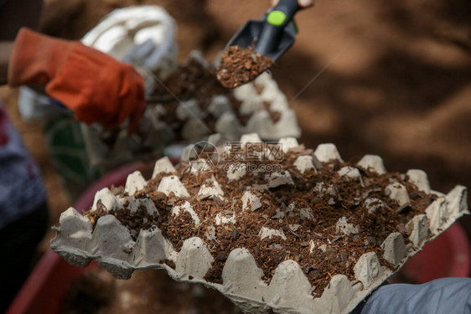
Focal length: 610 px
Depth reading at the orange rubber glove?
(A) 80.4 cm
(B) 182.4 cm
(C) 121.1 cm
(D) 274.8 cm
(A)

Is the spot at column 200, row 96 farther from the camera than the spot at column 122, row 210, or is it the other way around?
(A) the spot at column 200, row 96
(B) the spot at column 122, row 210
(A)

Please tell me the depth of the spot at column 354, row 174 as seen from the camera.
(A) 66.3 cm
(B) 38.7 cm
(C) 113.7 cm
(A)

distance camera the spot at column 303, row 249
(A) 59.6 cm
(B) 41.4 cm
(A)

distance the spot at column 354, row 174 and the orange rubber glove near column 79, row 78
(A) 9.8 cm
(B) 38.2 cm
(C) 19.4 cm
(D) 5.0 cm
(B)

